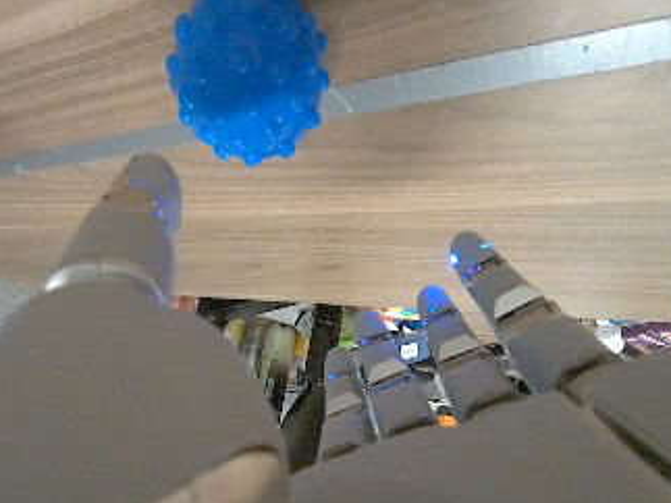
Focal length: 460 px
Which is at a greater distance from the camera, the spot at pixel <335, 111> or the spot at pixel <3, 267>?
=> The spot at pixel <3, 267>
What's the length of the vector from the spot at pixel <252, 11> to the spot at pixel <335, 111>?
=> 9.2 centimetres
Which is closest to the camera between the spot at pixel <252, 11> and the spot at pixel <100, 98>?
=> The spot at pixel <252, 11>
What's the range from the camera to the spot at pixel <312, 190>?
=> 33.7 centimetres
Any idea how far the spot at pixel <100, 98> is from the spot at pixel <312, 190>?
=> 14.7 centimetres
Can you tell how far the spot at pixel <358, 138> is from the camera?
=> 28.0 centimetres
